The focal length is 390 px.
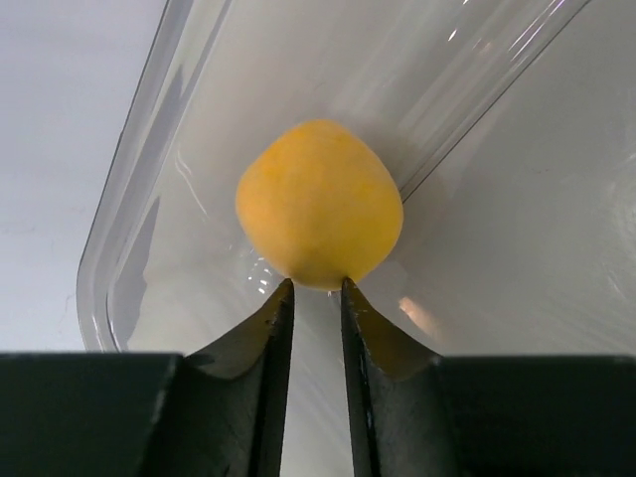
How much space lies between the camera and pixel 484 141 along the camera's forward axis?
0.498 ft

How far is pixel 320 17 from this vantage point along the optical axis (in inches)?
6.86

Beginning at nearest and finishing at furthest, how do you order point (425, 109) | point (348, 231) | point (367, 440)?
point (367, 440)
point (348, 231)
point (425, 109)

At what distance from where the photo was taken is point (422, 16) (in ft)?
0.508

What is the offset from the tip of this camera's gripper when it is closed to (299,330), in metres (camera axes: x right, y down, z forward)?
(-0.008, 0.033, 0.069)

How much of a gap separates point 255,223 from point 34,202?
0.166m

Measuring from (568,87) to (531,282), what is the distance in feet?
0.238

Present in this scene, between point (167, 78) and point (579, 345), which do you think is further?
point (167, 78)

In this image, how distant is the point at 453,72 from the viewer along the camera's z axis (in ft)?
0.504

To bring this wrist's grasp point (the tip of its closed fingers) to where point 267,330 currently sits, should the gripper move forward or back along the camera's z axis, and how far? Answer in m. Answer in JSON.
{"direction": "back", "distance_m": 0.053}

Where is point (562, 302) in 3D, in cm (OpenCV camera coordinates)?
(9.4, 2.4, 14.5)

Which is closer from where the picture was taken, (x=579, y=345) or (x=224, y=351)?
(x=224, y=351)

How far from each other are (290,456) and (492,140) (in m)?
0.208

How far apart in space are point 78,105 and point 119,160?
1.69 inches

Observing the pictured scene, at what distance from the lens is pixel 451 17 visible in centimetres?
15.0

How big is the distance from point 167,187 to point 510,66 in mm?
210

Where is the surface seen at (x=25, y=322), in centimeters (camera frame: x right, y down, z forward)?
(-19.8, 5.6, 26.0)

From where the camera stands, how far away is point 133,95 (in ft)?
0.774

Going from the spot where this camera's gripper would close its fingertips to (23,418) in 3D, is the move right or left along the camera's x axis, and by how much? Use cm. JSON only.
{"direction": "left", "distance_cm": 2.2}

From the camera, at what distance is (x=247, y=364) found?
73mm

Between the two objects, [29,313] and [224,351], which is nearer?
[224,351]

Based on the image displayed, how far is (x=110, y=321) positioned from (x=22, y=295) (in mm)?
79

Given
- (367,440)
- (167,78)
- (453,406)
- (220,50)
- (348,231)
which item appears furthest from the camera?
(167,78)

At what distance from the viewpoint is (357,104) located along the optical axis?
178mm

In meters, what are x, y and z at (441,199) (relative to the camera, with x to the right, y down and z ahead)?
(0.053, -0.018, 0.164)

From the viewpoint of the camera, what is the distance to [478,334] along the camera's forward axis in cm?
16.4

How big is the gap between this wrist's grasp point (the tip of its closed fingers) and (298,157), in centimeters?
4.9
